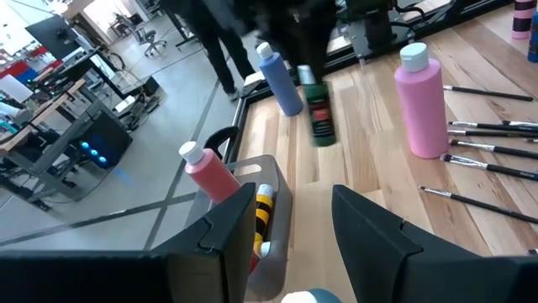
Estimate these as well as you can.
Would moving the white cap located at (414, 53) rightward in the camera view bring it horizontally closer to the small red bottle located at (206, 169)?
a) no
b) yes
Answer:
a
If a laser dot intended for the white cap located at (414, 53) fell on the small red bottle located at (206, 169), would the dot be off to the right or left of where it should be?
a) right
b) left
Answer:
b
